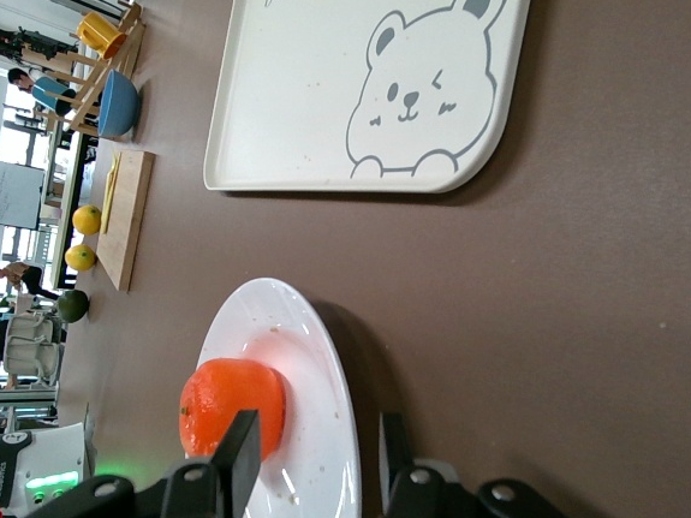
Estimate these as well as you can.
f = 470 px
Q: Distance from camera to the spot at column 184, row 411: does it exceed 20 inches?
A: no
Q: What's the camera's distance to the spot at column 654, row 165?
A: Maybe 6.0 inches.
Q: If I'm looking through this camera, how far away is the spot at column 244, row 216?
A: Roughly 16.8 inches from the viewpoint.
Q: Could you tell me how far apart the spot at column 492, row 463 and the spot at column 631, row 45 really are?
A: About 6.5 inches.
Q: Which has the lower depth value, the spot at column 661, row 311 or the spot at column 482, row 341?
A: The spot at column 661, row 311 is nearer the lens.
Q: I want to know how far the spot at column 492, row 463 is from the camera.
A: 7.3 inches or so.
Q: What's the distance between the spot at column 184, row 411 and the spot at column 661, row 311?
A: Around 10.6 inches.
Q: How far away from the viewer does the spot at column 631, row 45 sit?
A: 6.5 inches, roughly.
